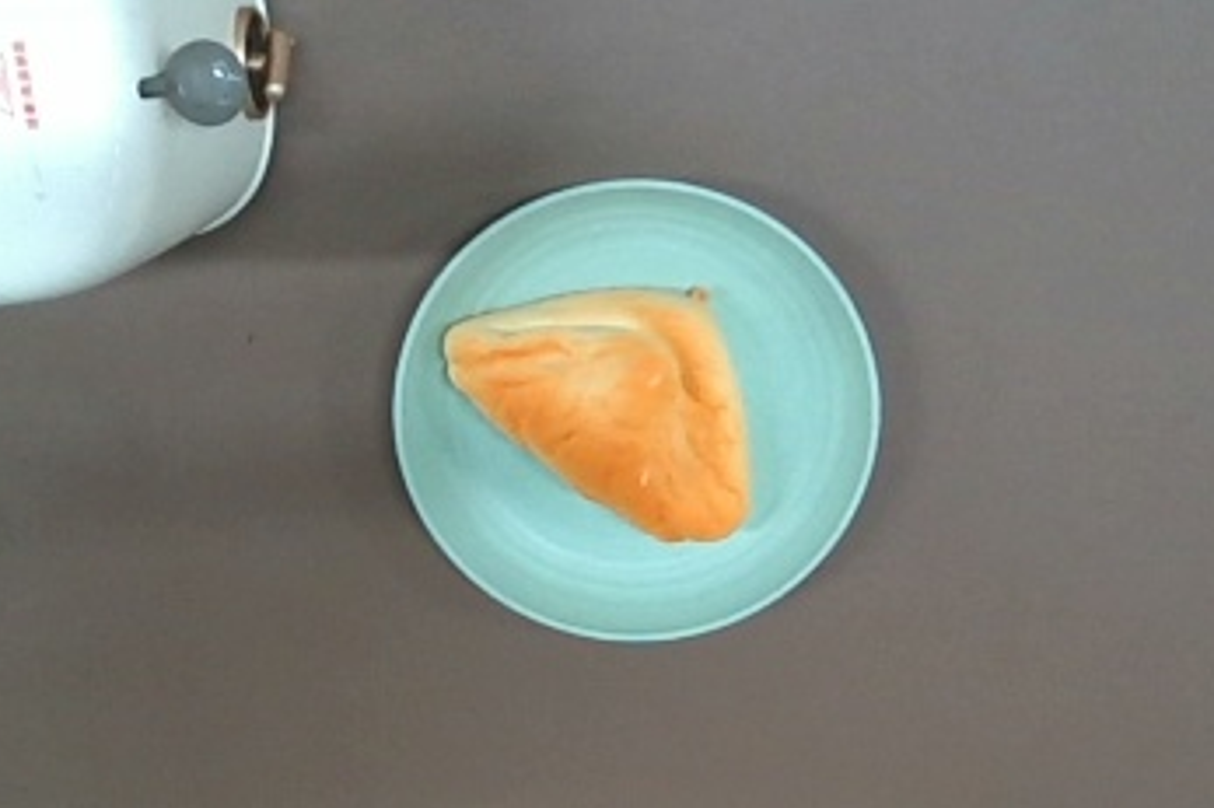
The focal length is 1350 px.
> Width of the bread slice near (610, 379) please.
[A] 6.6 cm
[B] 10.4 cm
[B]
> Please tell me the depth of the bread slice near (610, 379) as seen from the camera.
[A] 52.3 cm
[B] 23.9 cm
[A]
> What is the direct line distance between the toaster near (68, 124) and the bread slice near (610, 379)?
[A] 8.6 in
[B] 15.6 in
[A]
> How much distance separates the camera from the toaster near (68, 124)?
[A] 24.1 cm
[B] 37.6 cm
[B]
